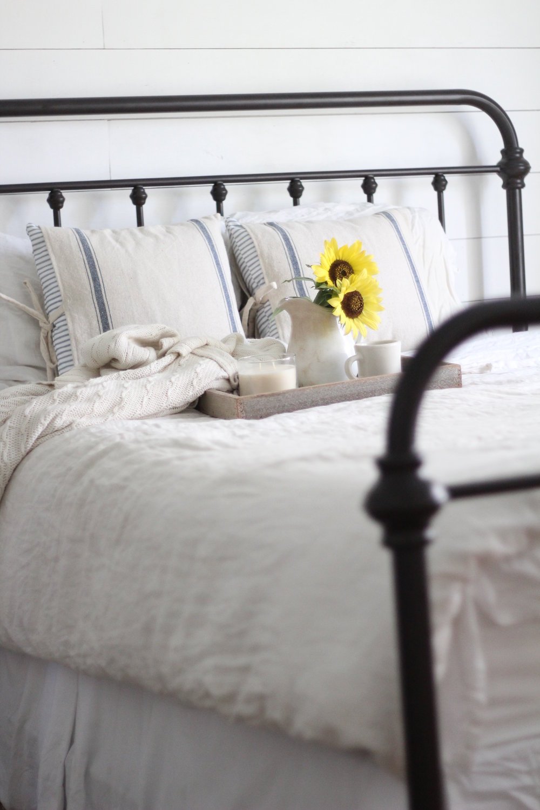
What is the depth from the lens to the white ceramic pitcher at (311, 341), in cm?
400.7
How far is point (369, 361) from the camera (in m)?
4.014
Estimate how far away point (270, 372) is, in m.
3.899
